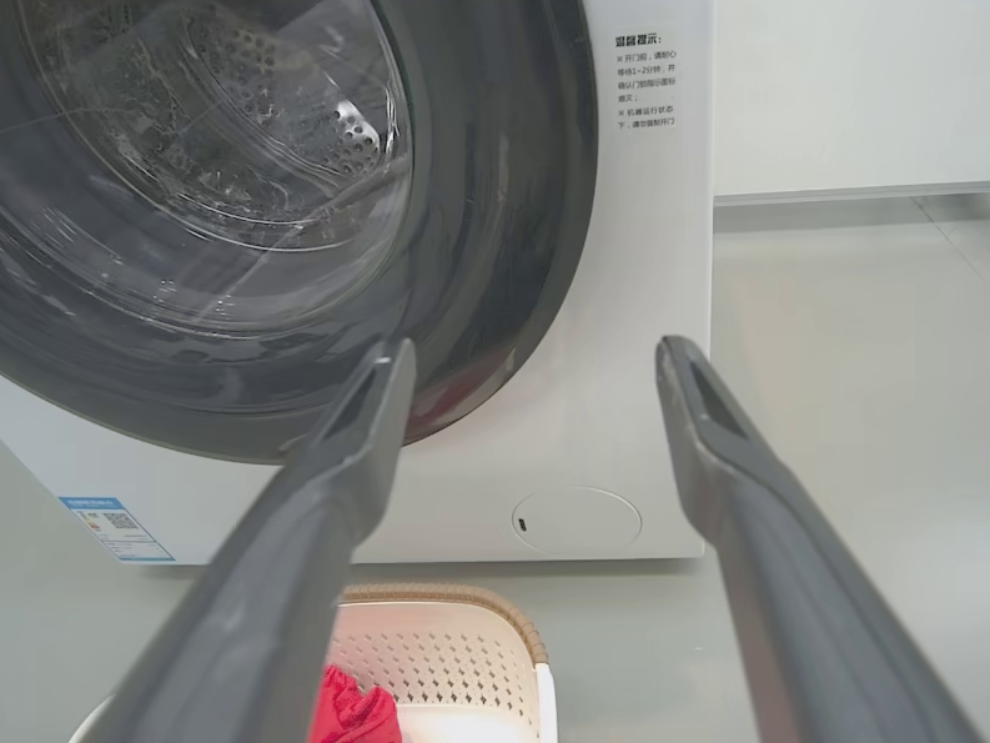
which way does the paper label at (641, 51) need to move to get to the washer at (231, 110)? left or right? left
The washer at (231, 110) won't move. To reach it, does the basket at (436, 641) go up or down in the image? up
Left or right: which way does the basket at (436, 641) travel to reach the washer at (231, 110) in this shot? left
Compared to the paper label at (641, 51), which way vertically is the basket at (436, 641) in the image, down or up? down
Would the robot find the paper label at (641, 51) too wide for its fingers, which open to 8 cm? nope
In comparison to the paper label at (641, 51), how is the basket at (436, 641) placed relative to the camera: closer or farther? farther
